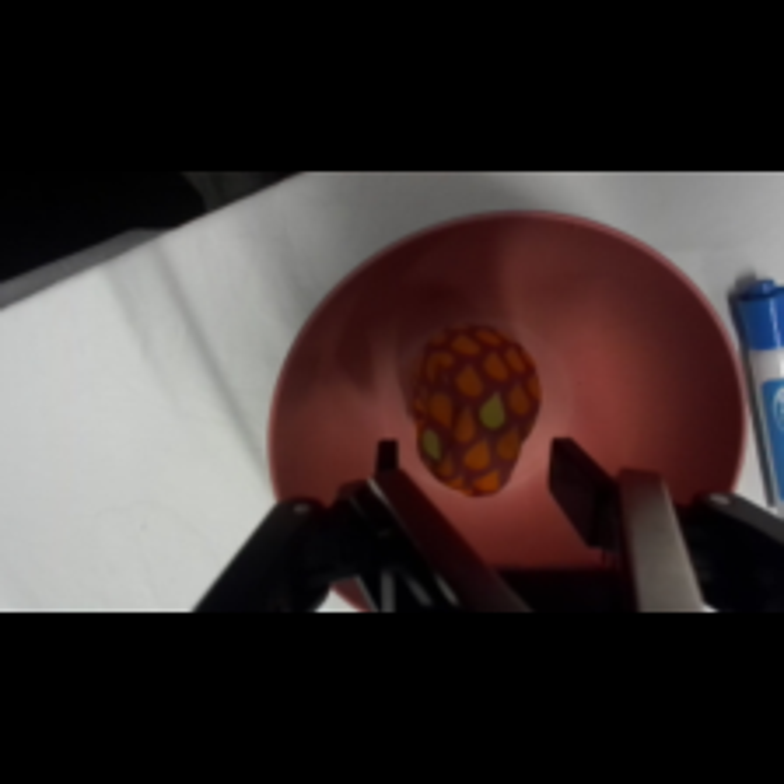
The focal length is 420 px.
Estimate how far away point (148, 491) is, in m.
0.233
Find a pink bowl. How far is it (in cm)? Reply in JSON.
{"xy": [635, 365], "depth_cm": 17.7}
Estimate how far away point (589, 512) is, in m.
0.118
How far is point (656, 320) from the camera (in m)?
0.156
